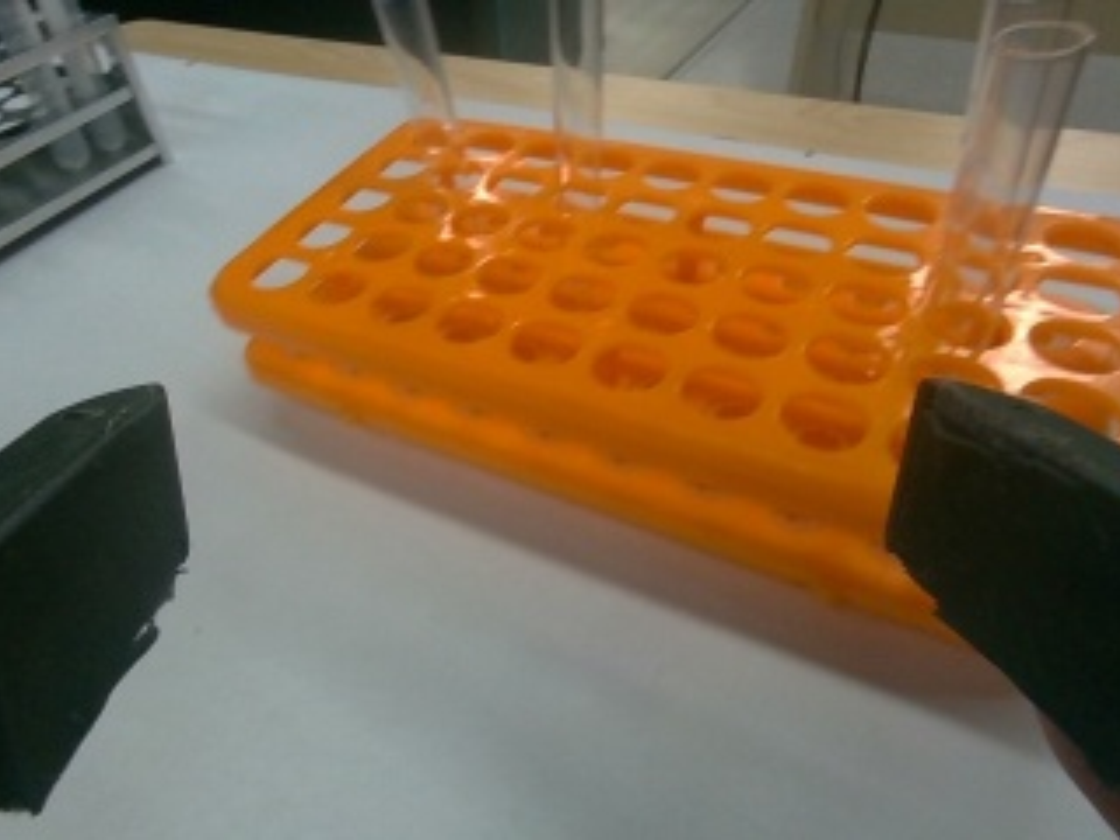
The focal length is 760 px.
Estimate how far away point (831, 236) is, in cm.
21.2
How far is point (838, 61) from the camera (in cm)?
136.4
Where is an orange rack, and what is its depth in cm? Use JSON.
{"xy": [649, 348], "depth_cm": 18.7}
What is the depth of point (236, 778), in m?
0.172
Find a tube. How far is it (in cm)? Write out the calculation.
Position in the image: (1037, 57)
Endpoints: (962, 171), (1039, 194)
Size in pixels = √((1039 − 962)² + (194 − 171)²) = 80 px
Physical size ≈ 1.5 cm
Distance = focal length × physical size / size in pixels = 760 × 1.5 / 80 = 14.2 cm
